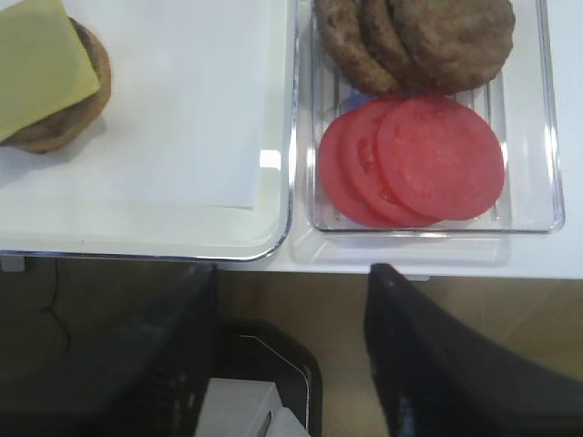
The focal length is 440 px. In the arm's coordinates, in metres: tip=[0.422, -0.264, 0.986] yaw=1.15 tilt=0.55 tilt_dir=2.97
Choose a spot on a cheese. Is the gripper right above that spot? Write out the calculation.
Cheese: at (36, 69)
Where the gripper would land: (328, 283)
Gap right in the picture: about -0.174 m
Gap up in the picture: about 0.128 m
Picture right, in the arm's axes = (cos(yaw), sin(yaw)) = (cos(1.15), sin(1.15)) = (0.408, 0.913)
Picture up, in the arm's axes = (-sin(yaw), cos(yaw)) = (-0.913, 0.408)
Move = gap right * picture right + gap up * picture up = -0.174 * (0.408, 0.913) + 0.128 * (-0.913, 0.408) = (-0.188, -0.107) m
Goal = tip + move = (0.422, -0.264) + (-0.188, -0.107) = (0.234, -0.371) m
Length of the move = sqrt((-0.188)^2 + (-0.107)^2) = 0.216 m
Lined up (within 0.02 m)? 0.216 >= 0.02, so no
